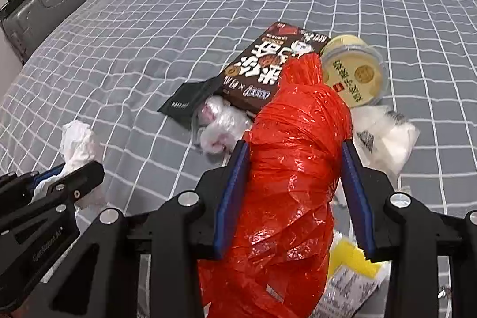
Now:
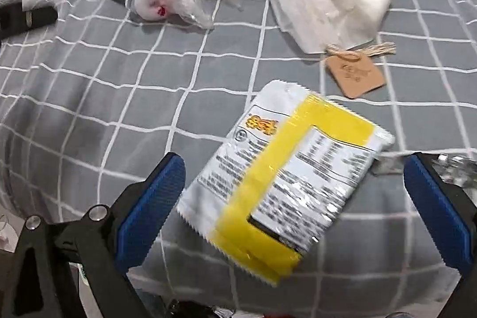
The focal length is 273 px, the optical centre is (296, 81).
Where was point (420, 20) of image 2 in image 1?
[437, 157]
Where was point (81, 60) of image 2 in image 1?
[154, 178]
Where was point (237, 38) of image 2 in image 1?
hidden
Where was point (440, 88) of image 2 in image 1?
hidden
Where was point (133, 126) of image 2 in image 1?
hidden
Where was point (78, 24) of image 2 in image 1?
[144, 139]
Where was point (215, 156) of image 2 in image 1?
hidden
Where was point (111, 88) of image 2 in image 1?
hidden
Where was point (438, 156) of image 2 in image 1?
hidden
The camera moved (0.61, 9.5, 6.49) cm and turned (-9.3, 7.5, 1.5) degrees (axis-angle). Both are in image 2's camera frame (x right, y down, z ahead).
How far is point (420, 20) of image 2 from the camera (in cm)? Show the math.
Same point in image 1: (437, 157)
Lens distortion: too large to triangulate
Estimated depth ≈ 23.7 cm
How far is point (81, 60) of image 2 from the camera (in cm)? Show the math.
Same point in image 1: (154, 178)
Lens distortion: too large to triangulate
Estimated depth ≈ 19.5 cm
